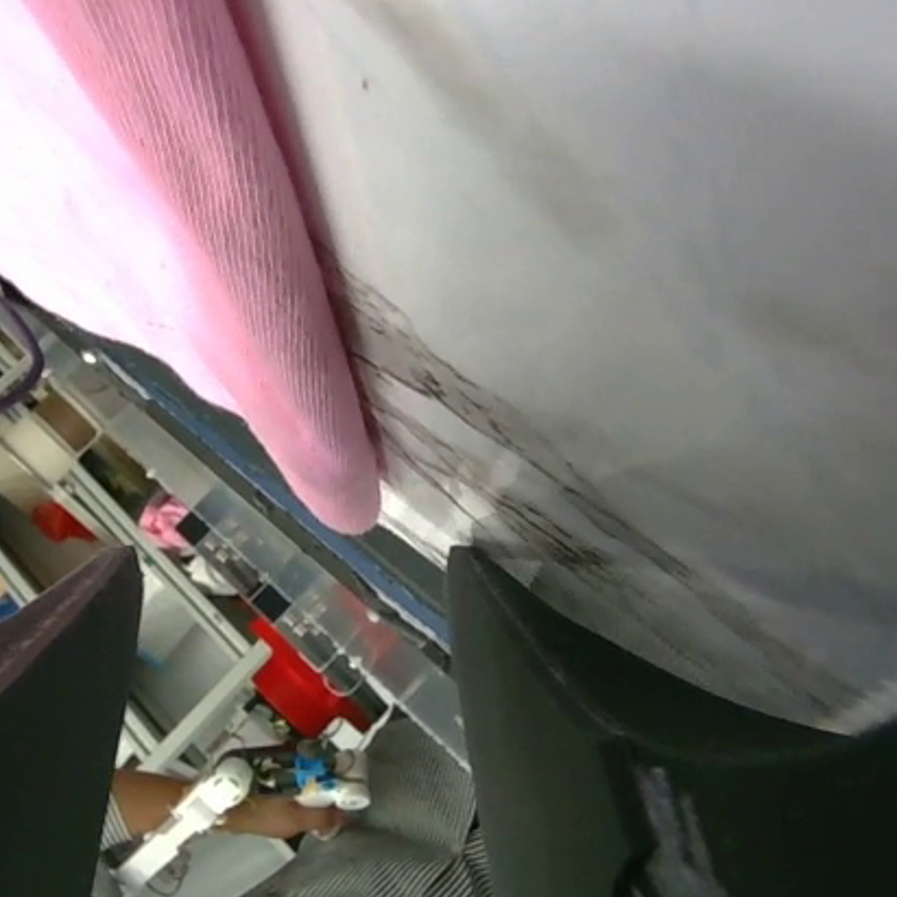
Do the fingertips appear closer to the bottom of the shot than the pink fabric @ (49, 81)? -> yes
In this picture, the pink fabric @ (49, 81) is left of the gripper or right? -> left
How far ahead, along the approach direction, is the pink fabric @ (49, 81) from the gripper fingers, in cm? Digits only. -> 2.4
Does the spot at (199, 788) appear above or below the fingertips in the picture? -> below
